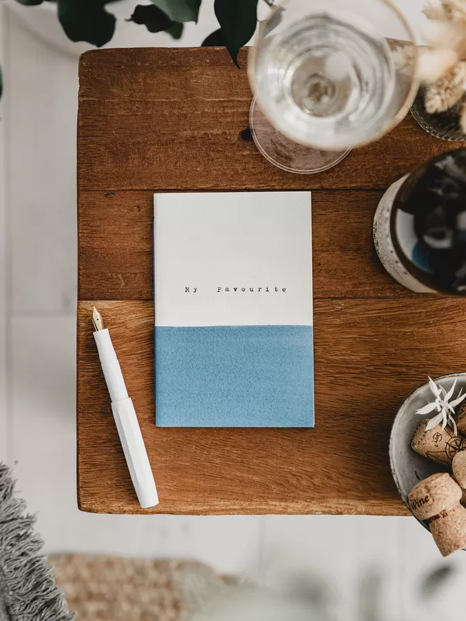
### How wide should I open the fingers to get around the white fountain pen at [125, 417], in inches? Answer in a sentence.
The physical width of the white fountain pen at [125, 417] comes out to 0.5 inches.

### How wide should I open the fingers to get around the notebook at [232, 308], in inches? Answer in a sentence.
The physical width of the notebook at [232, 308] comes out to 3.9 inches.

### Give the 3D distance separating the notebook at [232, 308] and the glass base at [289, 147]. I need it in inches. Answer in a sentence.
The notebook at [232, 308] and the glass base at [289, 147] sit about 4.3 inches from each other.

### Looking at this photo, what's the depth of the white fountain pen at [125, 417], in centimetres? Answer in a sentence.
Relative to the camera, the white fountain pen at [125, 417] sits at a depth of 49.0 centimetres.

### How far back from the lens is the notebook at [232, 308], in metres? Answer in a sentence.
The z-distance from the camera to the notebook at [232, 308] is 0.501 metres.

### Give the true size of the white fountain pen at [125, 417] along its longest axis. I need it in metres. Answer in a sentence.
The longest visible dimension of the white fountain pen at [125, 417] is 0.131 metres.

